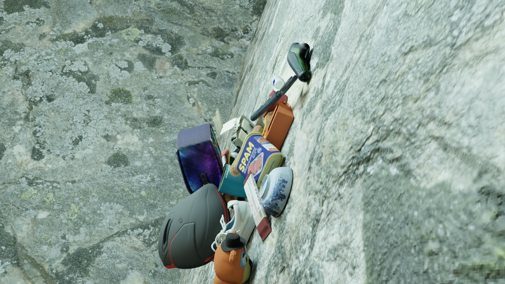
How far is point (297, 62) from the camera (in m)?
0.881
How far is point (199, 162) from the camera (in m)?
1.119
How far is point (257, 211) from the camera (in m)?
0.829
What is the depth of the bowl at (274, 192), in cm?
77.8
